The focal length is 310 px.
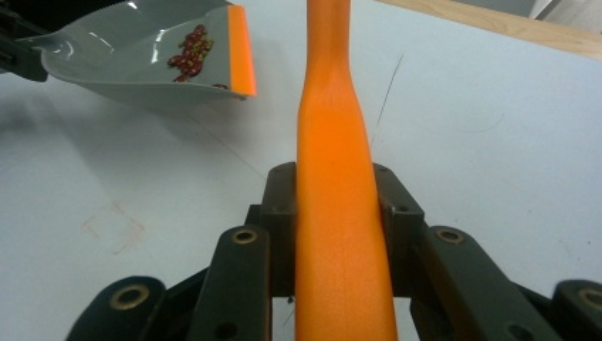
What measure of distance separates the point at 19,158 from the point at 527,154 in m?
0.417

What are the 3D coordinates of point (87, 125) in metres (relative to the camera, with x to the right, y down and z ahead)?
(-0.205, -0.043, 0.295)

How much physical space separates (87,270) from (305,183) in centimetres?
18.5

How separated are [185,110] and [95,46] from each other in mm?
115

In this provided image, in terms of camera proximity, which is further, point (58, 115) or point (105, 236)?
point (58, 115)

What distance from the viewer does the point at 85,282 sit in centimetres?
19.0

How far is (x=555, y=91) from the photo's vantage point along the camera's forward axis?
261mm

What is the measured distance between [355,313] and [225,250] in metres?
0.031

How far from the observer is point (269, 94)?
0.975ft

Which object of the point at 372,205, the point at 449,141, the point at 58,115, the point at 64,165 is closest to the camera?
the point at 372,205

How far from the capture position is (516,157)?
220mm

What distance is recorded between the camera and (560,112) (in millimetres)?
244

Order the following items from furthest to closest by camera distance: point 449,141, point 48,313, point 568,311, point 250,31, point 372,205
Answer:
point 250,31, point 449,141, point 48,313, point 372,205, point 568,311

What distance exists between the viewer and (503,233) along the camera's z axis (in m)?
0.184

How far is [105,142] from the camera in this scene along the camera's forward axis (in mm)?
276

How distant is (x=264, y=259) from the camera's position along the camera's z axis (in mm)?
63

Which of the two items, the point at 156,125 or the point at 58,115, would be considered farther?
the point at 58,115

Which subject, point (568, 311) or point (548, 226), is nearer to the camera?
point (568, 311)

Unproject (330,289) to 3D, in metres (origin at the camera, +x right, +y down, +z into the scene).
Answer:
(0.007, 0.027, 0.069)

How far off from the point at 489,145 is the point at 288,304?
0.184m

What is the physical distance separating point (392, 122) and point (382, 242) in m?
0.194

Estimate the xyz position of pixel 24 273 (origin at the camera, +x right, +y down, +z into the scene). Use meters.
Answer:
(-0.178, 0.067, 0.198)

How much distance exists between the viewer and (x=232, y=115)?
0.283 m
